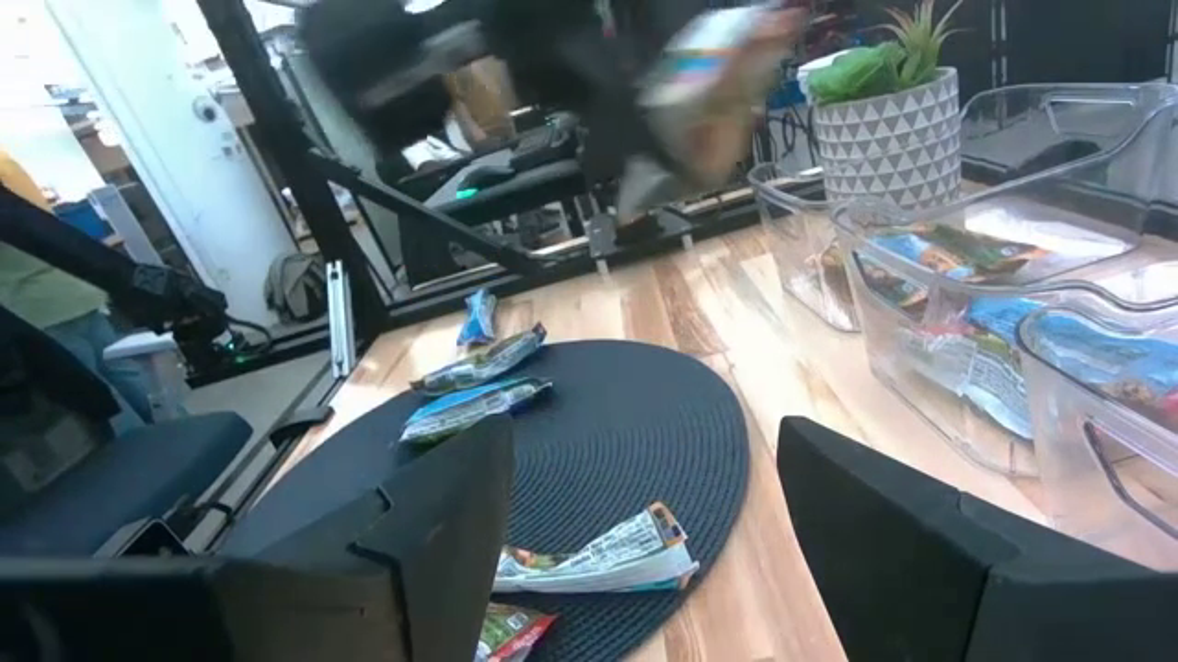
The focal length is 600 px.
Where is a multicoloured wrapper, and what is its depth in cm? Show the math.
Position in the image: (468, 374)
Edge pixels: (425, 393), (543, 338)
Size in pixels = sqrt((543 - 425)**2 + (393 - 338)**2) = 130 px
True size ~ 12.3 cm
Distance = focal length * true size / size in pixels = 600 * 12.3 / 130 = 56.8 cm
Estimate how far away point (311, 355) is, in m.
0.789
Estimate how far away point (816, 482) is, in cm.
9.1
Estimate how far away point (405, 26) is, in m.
0.191
